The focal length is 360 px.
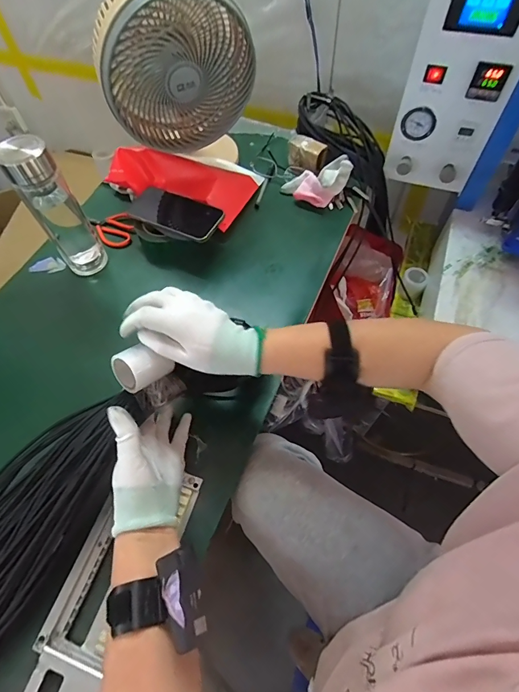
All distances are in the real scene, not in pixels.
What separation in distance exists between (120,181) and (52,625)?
638mm

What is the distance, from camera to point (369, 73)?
795 mm

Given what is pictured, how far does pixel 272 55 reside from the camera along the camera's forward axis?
0.86 m

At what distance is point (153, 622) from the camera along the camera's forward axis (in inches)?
11.81

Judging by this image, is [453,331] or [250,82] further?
[250,82]

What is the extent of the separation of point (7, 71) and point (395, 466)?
1779 millimetres

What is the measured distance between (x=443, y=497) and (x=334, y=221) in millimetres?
853

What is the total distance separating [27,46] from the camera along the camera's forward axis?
1086 millimetres

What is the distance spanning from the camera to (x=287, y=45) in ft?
2.69

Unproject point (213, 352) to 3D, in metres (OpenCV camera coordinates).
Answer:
(-0.047, 0.007, 0.370)

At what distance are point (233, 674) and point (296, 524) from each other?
69.6 centimetres

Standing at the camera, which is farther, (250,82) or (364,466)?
(364,466)

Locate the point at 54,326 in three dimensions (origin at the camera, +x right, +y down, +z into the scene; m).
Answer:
(-0.350, -0.034, 0.619)

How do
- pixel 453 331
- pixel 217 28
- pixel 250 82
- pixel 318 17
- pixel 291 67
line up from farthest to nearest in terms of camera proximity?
1. pixel 291 67
2. pixel 318 17
3. pixel 250 82
4. pixel 217 28
5. pixel 453 331

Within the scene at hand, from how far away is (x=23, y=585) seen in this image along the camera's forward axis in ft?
1.22

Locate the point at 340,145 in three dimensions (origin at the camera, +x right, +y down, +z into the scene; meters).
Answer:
(0.158, -0.391, 0.708)

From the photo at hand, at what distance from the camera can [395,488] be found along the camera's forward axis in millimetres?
1094

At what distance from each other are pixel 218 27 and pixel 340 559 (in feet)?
2.30

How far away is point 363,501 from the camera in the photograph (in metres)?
0.50

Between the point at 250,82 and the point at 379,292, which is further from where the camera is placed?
the point at 379,292

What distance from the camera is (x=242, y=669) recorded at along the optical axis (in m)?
0.85

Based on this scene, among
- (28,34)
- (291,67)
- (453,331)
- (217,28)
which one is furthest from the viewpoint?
(28,34)

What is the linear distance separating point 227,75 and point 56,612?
74.5cm
